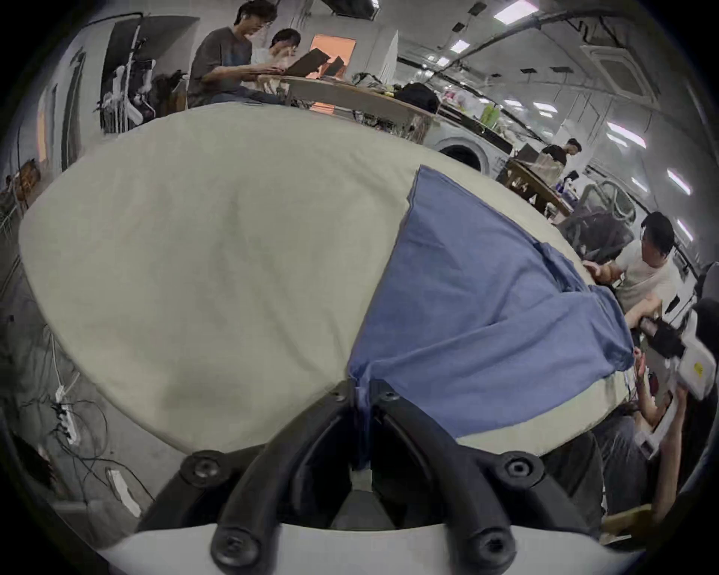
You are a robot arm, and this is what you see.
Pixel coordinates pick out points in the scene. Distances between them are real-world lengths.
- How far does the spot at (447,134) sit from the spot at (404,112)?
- around 32.8 centimetres
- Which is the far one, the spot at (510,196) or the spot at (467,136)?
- the spot at (467,136)
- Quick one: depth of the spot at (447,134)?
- around 103.6 centimetres
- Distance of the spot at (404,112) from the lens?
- around 90.5 centimetres
